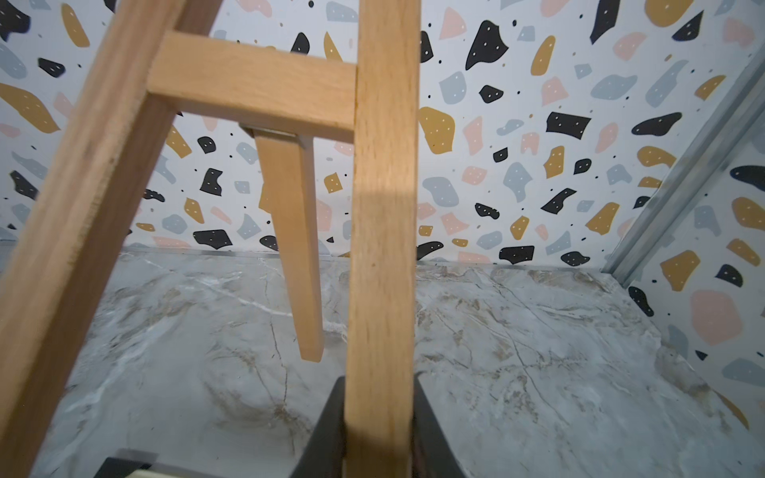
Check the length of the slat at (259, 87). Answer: roughly 2.5 in
